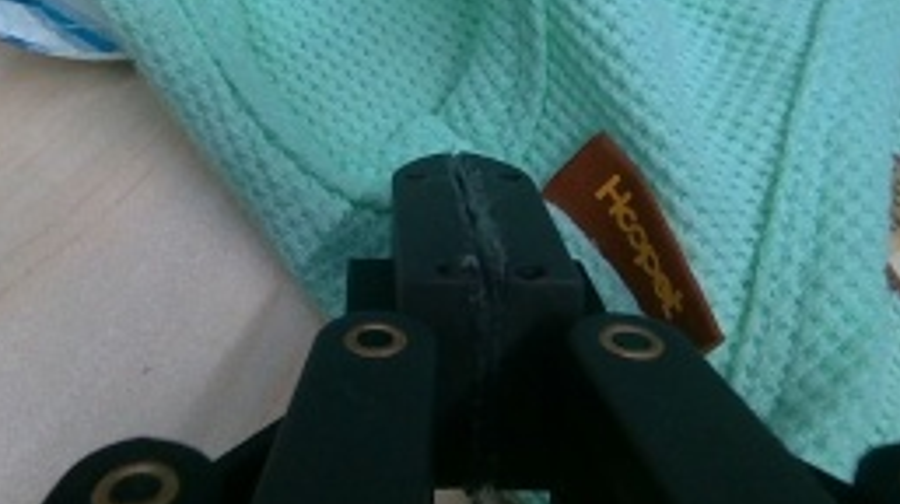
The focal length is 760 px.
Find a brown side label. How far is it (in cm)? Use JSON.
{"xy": [639, 239], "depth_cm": 9.4}
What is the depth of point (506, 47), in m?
0.122
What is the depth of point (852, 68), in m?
0.125
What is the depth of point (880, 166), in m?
0.118
